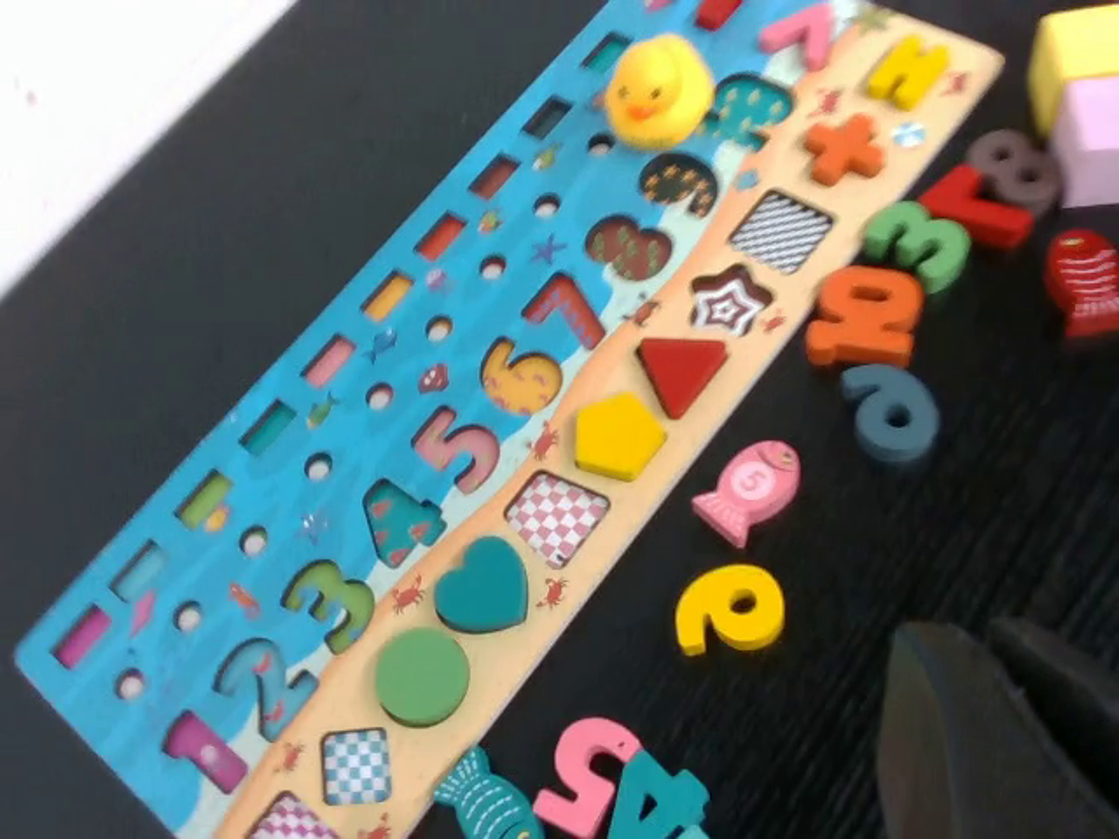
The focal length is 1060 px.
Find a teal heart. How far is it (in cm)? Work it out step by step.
Location: (481, 586)
Edges: (480, 539), (480, 633)
Span in pixels = 633 − 539 = 94 px
Actual span ≈ 3.7 cm
Distance = focal length × actual span ÷ span in pixels = 1060 × 3.7 ÷ 94 = 41.7 cm
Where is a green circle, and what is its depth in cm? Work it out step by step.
Location: (422, 675)
Edges: (422, 628), (422, 726)
Span in pixels = 726 − 628 = 98 px
Actual span ≈ 3.5 cm
Distance = focal length × actual span ÷ span in pixels = 1060 × 3.5 ÷ 98 = 37.9 cm
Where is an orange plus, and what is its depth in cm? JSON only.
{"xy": [843, 147], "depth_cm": 45.7}
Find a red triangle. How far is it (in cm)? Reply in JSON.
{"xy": [682, 371], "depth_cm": 42.2}
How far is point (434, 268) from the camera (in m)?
0.480
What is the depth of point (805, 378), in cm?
41.6
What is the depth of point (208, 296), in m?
0.507
